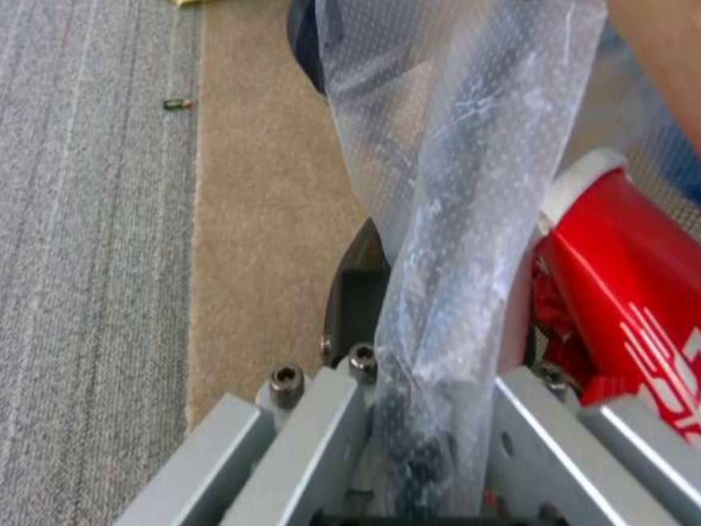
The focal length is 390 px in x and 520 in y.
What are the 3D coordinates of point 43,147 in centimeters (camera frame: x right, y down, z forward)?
(-43.2, -12.1, 54.6)

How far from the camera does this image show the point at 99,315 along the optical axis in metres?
0.464

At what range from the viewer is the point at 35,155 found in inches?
21.26

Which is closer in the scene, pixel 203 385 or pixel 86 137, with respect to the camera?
pixel 203 385

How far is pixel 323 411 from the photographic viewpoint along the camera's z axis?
0.081m

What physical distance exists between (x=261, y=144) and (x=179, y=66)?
19.1 centimetres

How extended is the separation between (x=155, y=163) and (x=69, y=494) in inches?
12.84

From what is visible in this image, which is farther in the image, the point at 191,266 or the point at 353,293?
the point at 191,266

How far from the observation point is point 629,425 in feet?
0.249

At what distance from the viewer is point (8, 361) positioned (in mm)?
434

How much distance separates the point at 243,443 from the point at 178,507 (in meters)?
0.016

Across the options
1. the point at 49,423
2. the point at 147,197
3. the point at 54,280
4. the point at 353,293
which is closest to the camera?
the point at 353,293

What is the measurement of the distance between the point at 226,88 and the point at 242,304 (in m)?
0.283

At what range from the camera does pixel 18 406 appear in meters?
0.417

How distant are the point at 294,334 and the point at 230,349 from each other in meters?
0.075

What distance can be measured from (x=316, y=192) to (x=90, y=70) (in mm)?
397

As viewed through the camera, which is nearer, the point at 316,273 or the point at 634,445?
the point at 634,445

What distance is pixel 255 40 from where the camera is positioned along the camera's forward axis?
25.94 inches

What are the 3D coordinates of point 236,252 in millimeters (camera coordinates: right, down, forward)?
(-147, -10, 506)

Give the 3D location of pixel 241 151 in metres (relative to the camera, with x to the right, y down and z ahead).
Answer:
(-0.158, -0.122, 0.569)

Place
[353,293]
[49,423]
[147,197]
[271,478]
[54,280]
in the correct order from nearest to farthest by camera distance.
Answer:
[271,478], [353,293], [49,423], [54,280], [147,197]

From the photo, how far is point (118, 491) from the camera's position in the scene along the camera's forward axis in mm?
397

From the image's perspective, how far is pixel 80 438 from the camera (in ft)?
1.351
